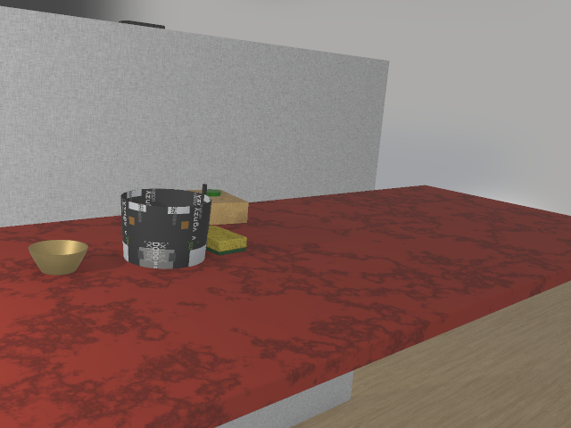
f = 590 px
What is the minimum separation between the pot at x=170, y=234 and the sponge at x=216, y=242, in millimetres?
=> 13
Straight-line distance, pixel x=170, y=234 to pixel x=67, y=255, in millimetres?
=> 158
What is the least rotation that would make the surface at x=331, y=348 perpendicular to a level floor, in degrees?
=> 90
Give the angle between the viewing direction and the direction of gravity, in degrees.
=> 77
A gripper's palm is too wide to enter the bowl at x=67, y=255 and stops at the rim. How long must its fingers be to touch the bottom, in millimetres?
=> 29
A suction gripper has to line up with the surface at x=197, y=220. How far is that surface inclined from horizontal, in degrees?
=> 87
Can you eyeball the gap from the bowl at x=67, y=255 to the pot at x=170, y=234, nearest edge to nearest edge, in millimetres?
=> 64
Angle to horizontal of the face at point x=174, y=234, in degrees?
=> 86
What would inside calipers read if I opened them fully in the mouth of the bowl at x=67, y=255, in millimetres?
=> 82
